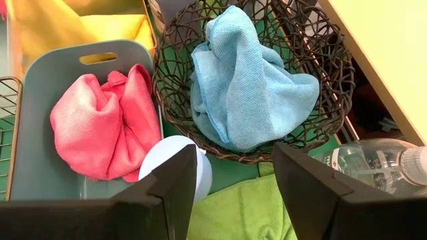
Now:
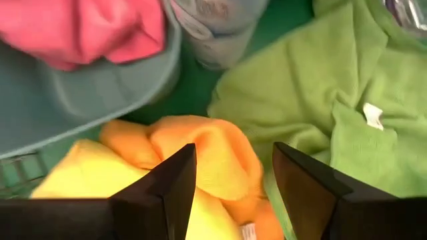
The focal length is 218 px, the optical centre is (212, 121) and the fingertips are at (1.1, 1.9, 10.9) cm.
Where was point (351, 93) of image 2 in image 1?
[277, 233]
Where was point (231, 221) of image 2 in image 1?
out of view
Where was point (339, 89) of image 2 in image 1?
[270, 227]
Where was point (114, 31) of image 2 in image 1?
[131, 167]
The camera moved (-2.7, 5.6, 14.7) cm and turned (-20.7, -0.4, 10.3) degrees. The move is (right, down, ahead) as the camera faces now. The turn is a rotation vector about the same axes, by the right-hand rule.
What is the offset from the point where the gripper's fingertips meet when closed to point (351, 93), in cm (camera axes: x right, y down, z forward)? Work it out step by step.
Match in image 1: (277, 233)
Lens distortion: small
Without the rotation = (277, 233) rotated by (20.7, 0.4, -10.3) degrees = (283, 135)
Disparity in x = 283 − 351 = -68 px
Pixels from centre = 283 − 212 = 71 px
Depth = (focal length × move right − pixels from centre × move ahead) / disparity = (218 × (-2.7) − 71 × 14.7) / (-68) = (-588.6 − 1043.7) / (-68) = -1632.3 / (-68) = 24.0 cm
Right of the camera ≈ 15.5 cm
Down from the camera ≈ -3.1 cm
From the fingertips = (right, down, depth) − fingertips = (15.5, -3.1, 24.0) − (1.1, 1.9, 10.9) = (14.4, -5.0, 13.1) cm
Is that point where the fingertips would close? no
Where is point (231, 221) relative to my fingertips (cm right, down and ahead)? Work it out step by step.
Match in image 1: out of view, so can't triangulate
Estimated depth ≈ 19.9 cm
Right of the camera = (x − centre x) × depth / focal length = (231 − 212) × 19.9 / 218 = 1.7 cm
Down from the camera = (y − centre y) × depth / focal length = (221 − 121) × 19.9 / 218 = 9.1 cm
From the fingertips = (right, down, depth) − fingertips = (1.7, 9.1, 19.9) − (1.1, 1.9, 10.9) = (0.6, 7.2, 9.0) cm
Is that point where the fingertips would close? no
